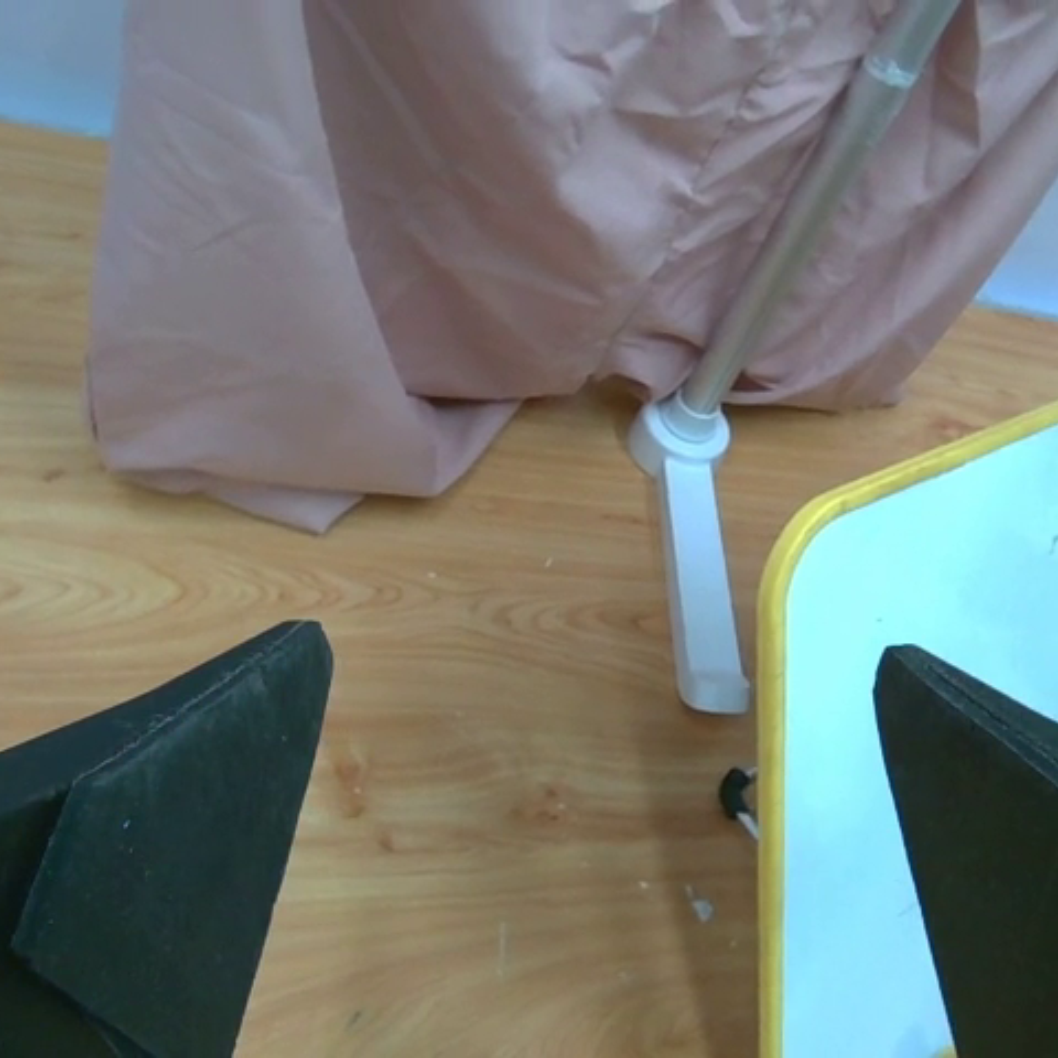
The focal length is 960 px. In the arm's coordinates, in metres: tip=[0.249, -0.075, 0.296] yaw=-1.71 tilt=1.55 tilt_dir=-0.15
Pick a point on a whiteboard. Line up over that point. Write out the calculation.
Whiteboard: pixel (1050, 552)
Where the gripper would land: (390, 1029)
Error right in the image ~ 0.178 m
Error up in the image ~ 0.121 m
Image right, in the arm's axes = (cos(yaw), sin(yaw)) = (cos(-1.71), sin(-1.71)) = (-0.139, -0.990)
Image up, in the arm's axes = (-sin(yaw), cos(yaw)) = (0.990, -0.139)
Move = error right * image right + error up * image up = 0.178 * (-0.139, -0.990) + 0.121 * (0.990, -0.139) = (0.095, -0.193) m
Goal = tip + move = (0.249, -0.075) + (0.095, -0.193) = (0.344, -0.268) m
Distance to move = sqrt(0.095**2 + (-0.193)**2) = 0.215 m
Lined up before the move (within 0.02 m)? 0.215 >= 0.02, so no
